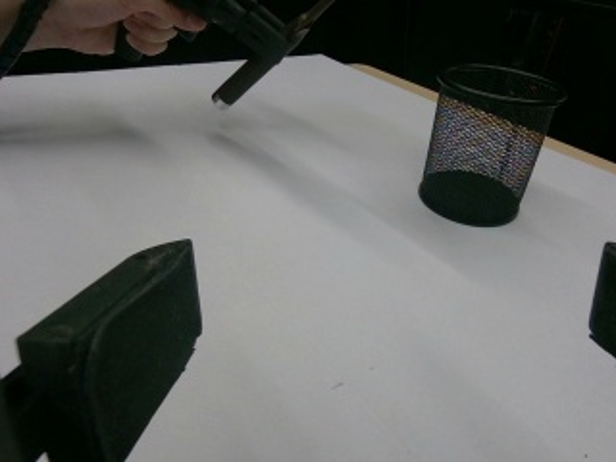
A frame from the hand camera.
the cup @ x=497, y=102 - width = 7.7 centimetres
